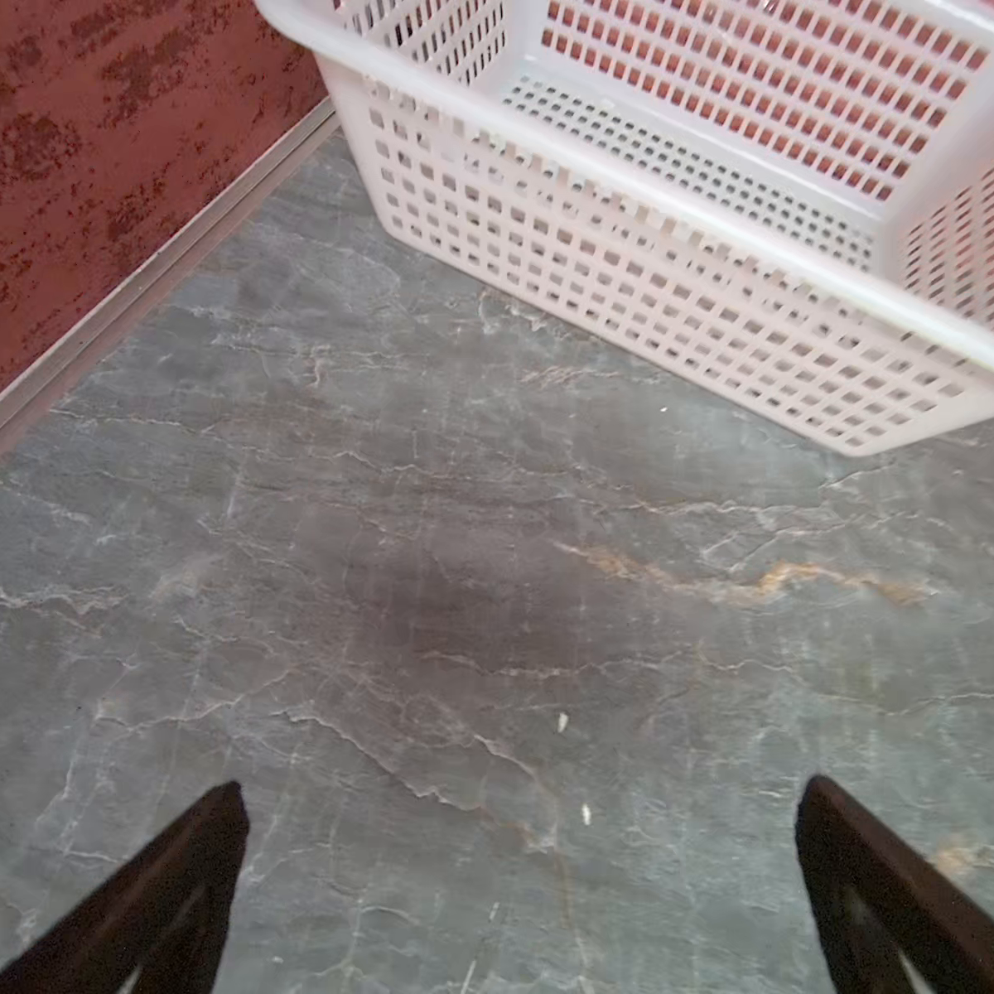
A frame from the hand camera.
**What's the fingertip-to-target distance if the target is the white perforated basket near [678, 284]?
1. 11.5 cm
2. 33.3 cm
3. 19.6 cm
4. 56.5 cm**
3. 19.6 cm

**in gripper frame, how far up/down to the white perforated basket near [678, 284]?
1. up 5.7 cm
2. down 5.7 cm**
1. up 5.7 cm

